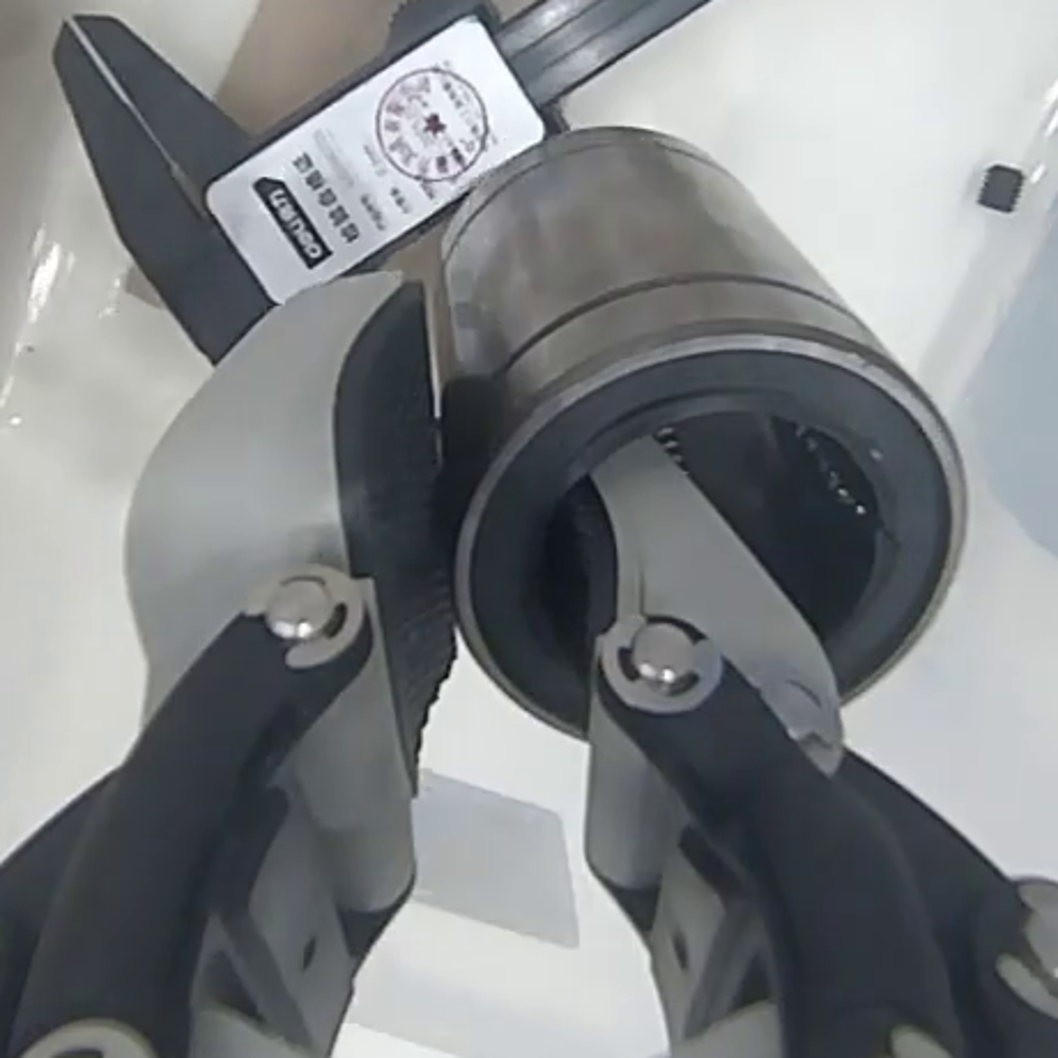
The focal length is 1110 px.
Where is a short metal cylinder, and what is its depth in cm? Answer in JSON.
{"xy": [612, 295], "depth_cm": 12.1}
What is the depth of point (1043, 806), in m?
0.164
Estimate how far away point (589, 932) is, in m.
0.162
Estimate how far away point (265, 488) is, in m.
0.110
